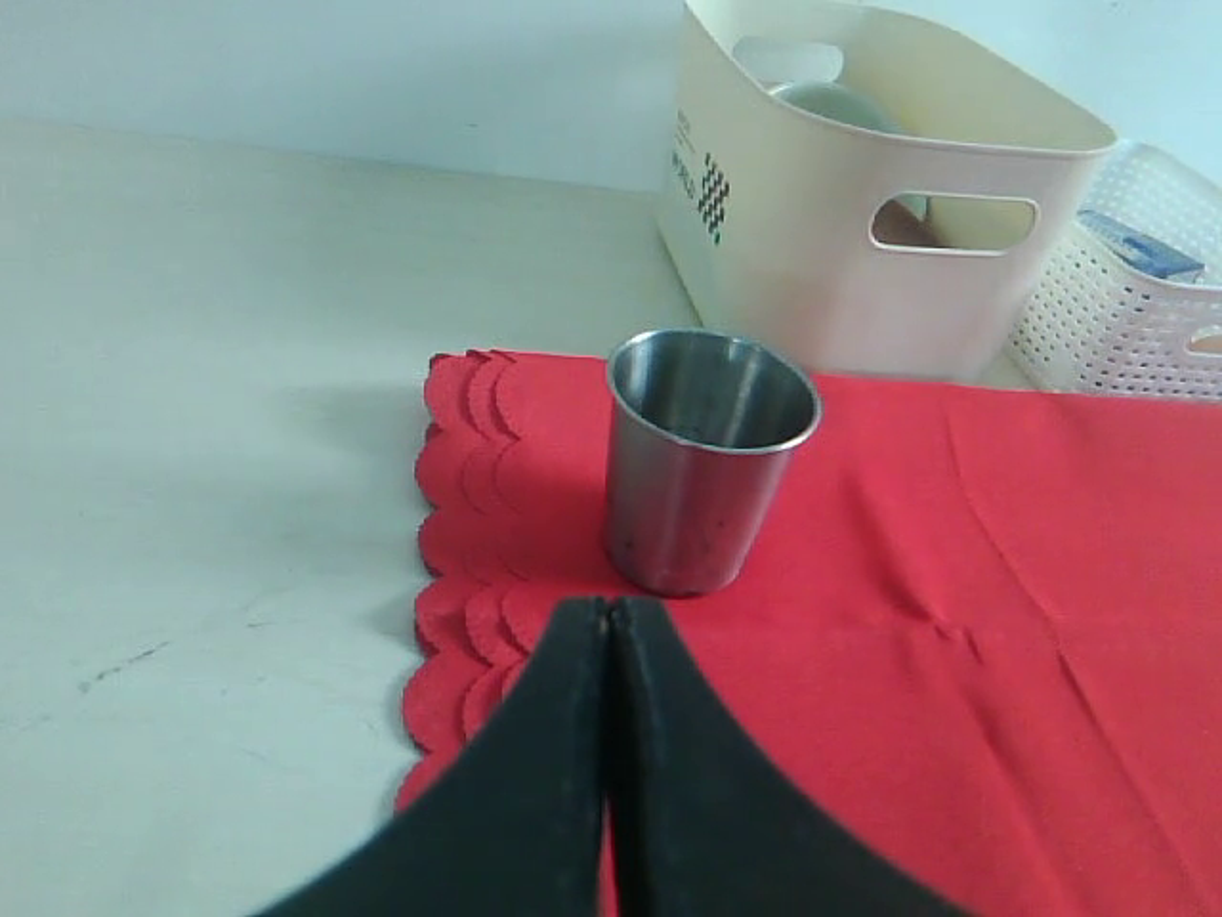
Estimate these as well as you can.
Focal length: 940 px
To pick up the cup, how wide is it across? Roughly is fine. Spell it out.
Six centimetres
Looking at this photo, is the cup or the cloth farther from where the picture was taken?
The cloth
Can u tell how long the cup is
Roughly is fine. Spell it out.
Ten centimetres
